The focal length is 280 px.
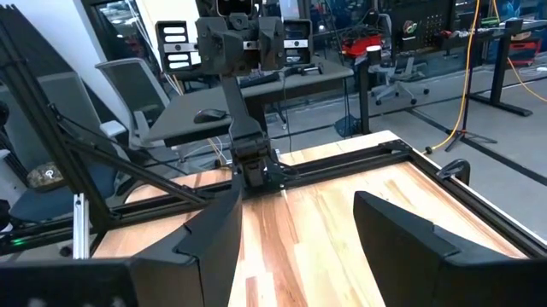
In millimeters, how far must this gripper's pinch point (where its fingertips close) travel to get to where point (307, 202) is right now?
493

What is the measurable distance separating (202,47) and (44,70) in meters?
2.88

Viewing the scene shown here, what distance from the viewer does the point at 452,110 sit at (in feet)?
9.53

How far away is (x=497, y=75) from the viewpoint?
9.116ft

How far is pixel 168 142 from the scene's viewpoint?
0.99 meters

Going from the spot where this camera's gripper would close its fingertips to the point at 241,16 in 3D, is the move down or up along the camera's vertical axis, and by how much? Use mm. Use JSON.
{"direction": "up", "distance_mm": 183}

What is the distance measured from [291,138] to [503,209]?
6.178 feet

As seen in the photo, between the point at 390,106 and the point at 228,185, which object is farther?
the point at 390,106

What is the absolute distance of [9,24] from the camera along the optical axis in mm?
2261

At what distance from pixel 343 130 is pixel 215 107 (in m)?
1.97

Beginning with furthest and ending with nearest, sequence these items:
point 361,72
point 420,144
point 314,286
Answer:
point 361,72, point 420,144, point 314,286

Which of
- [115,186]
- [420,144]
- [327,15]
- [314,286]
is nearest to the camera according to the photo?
[314,286]

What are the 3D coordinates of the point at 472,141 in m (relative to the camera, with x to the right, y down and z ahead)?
(1.627, -0.101, 2.309)

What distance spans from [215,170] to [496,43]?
4280 mm

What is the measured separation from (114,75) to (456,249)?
88.73 inches

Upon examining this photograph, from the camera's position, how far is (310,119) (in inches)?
131.61

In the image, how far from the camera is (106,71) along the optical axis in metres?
1.88

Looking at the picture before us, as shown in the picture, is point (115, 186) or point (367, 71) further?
point (367, 71)

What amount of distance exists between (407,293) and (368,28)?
2.77m

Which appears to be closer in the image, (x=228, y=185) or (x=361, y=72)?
(x=228, y=185)

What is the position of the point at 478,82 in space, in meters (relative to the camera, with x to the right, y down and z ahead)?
(2.478, -0.882, 3.406)

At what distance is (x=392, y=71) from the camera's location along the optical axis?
129.70 inches

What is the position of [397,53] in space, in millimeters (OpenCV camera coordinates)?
(898, -761, 2093)

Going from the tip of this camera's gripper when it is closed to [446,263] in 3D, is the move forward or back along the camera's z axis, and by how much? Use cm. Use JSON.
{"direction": "back", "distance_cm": 5.1}

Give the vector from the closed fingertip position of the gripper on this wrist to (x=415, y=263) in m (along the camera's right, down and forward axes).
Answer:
(0.023, 0.009, -0.042)

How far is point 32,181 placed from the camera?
1579mm

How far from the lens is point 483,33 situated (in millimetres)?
2165
